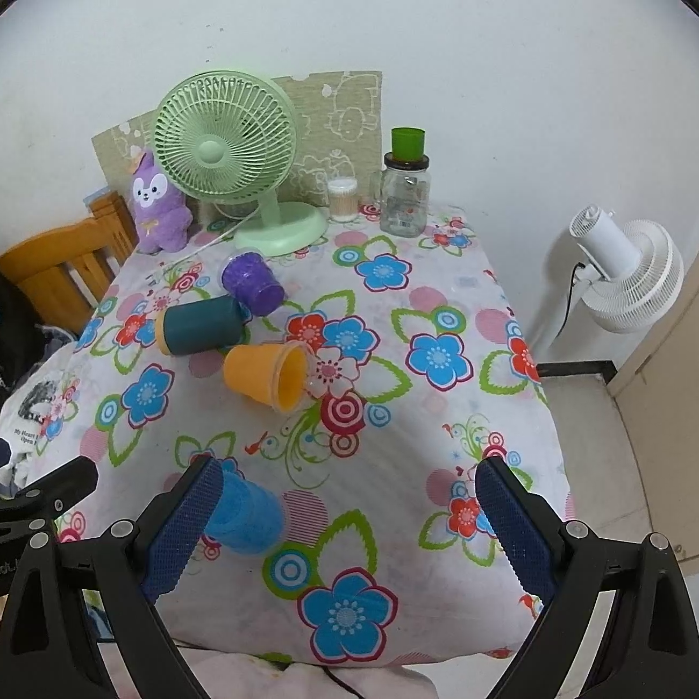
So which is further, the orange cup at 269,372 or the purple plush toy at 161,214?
purple plush toy
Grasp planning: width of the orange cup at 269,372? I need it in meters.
0.060
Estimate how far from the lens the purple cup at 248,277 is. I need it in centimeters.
40.6
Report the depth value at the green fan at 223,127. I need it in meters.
0.309
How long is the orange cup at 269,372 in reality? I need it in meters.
0.090
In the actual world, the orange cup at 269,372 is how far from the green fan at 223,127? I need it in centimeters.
31.2
